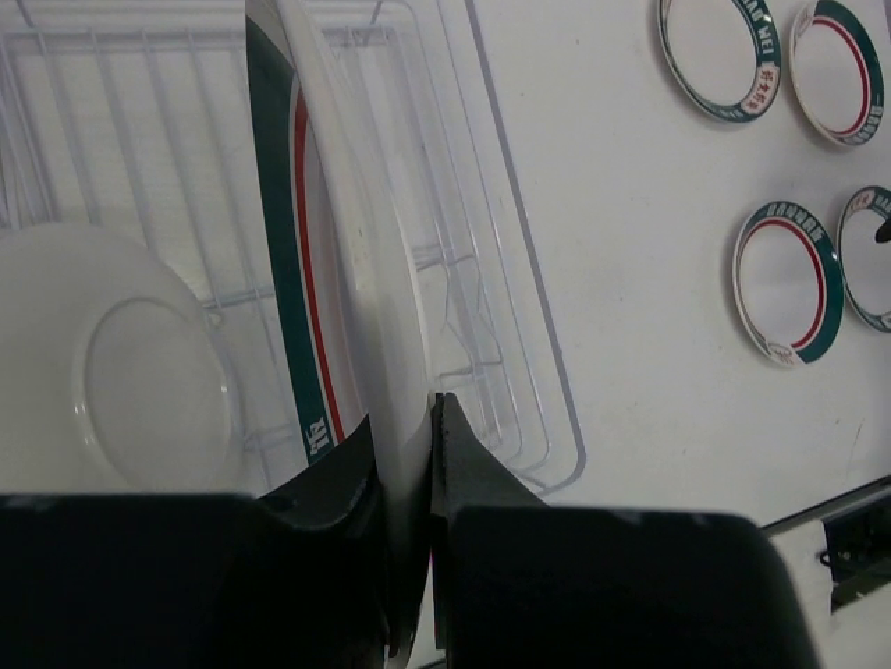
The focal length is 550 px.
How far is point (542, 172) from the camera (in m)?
0.53
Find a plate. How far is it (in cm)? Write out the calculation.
Location: (787, 268)
Edge pixels: (774, 202), (801, 364)
Size in the image = sqrt((801 - 774)**2 + (364 - 202)**2) = 164 px
Real size ~ 19.6 cm
Distance from the camera = focal length * real size / size in the image = 550 * 19.6 / 164 = 65.7 cm
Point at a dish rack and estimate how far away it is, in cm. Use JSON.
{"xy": [125, 108], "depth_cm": 38.3}
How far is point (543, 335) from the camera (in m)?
0.52
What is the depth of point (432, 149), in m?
0.48
